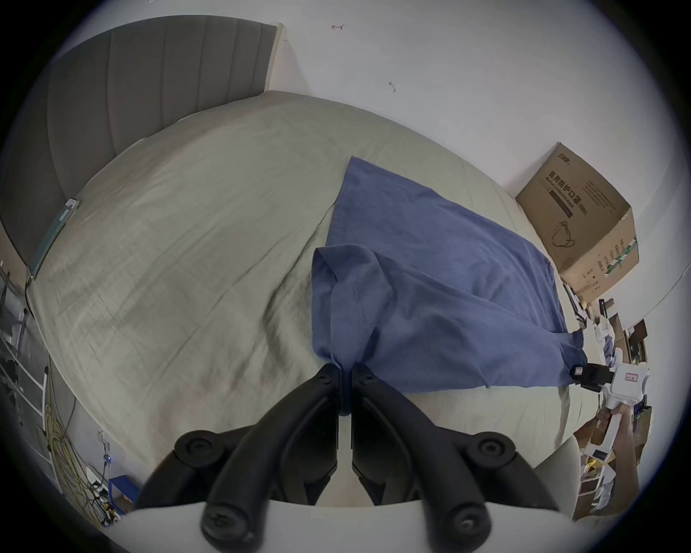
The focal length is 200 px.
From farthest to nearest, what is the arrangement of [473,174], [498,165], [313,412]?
[498,165] > [473,174] > [313,412]

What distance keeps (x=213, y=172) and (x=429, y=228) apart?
1.117ft

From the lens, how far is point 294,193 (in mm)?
252

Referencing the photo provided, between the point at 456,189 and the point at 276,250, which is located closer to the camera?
the point at 276,250

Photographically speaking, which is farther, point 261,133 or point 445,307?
point 261,133

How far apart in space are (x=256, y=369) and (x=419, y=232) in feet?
0.876

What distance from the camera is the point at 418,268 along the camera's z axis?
23.6 cm

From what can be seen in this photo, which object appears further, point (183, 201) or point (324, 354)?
point (183, 201)

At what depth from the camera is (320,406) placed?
0.230 feet

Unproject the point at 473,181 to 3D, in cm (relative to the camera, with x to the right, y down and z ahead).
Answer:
(46.9, -35.2, 60.5)

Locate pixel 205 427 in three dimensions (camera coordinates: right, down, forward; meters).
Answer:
(-0.099, 0.106, 0.096)

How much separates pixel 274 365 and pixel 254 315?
4.4 centimetres

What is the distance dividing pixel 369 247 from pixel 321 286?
0.084 metres

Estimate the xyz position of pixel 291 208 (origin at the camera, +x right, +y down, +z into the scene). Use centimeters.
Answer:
(-6.6, -8.4, 23.5)

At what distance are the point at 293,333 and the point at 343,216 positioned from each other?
0.159m

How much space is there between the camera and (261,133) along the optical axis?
0.340m

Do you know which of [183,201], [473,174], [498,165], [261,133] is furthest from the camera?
[498,165]

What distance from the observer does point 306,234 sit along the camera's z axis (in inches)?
8.62

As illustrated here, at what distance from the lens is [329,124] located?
46.1 cm

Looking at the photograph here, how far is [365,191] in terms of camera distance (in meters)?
0.298

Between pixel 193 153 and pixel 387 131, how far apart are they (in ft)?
2.010

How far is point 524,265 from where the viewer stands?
0.364 m

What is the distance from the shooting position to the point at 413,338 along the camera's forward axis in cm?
17.6
